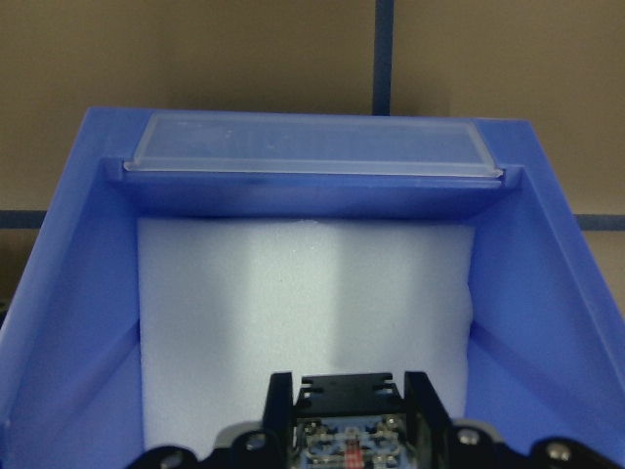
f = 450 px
the spot at 321,107 distance to camera: 9.9 in
camera range to the spot at 573,404: 6.4 in
the spot at 455,376 to the spot at 509,289 dist: 2.6 in
estimated 3D distance, the spot at 210,88 to the spot at 244,86: 0.7 in
the spot at 244,86 depth (from camera): 9.7 in
the spot at 210,88 z distance from camera: 9.7 in
